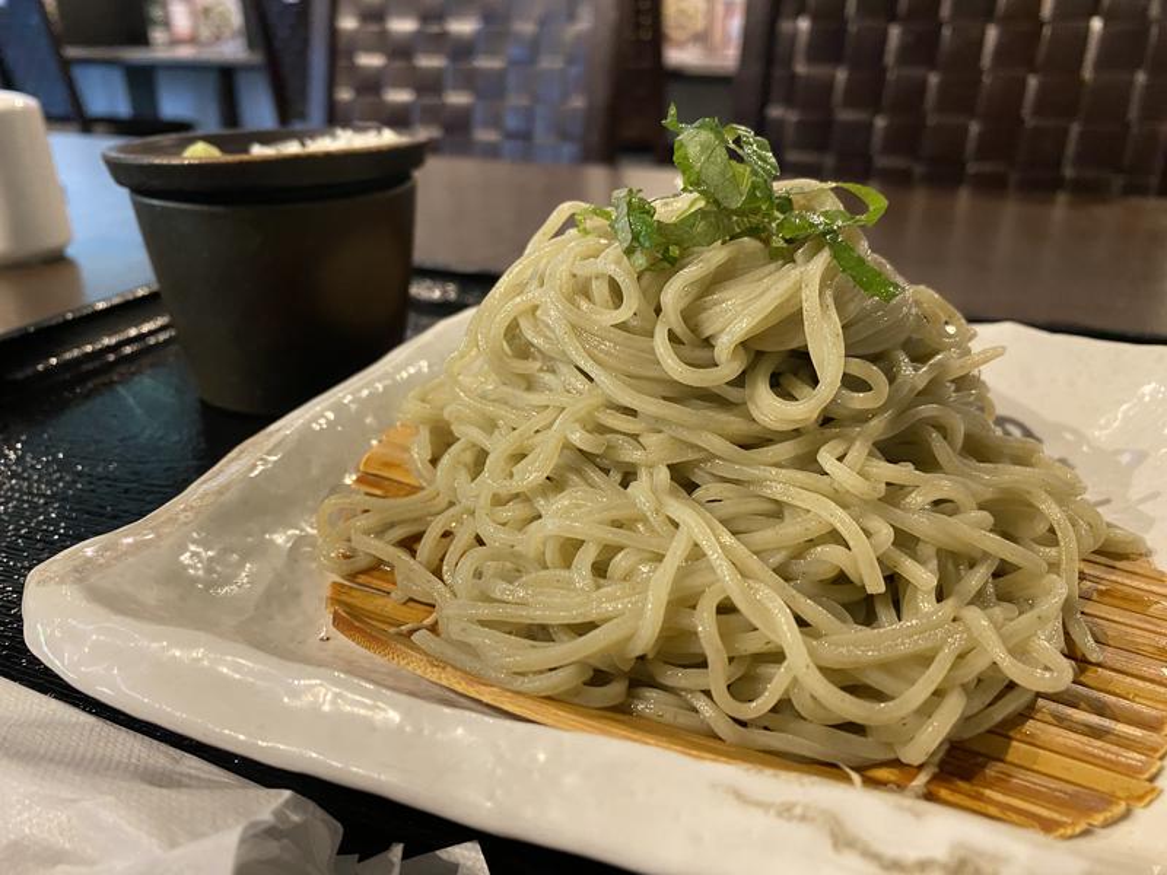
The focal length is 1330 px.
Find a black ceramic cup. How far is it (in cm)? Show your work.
Location: (274, 260)
Endpoints: (105, 152), (400, 339)
Size in the image = √((400 - 105)² + (339 - 152)²) = 349 px
Physical size ≈ 9.2 cm
Distance = focal length × physical size / size in the image = 1330 × 9.2 / 349 = 35.1 cm
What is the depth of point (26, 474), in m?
0.322
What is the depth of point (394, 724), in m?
0.218
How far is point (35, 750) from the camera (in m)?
0.225
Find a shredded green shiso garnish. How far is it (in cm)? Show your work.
Location: (737, 206)
Endpoints: (579, 212), (871, 223)
Size in the image = √((871 - 579)² + (223 - 212)²) = 292 px
Physical size ≈ 5.9 cm
Distance = focal length × physical size / size in the image = 1330 × 5.9 / 292 = 26.9 cm
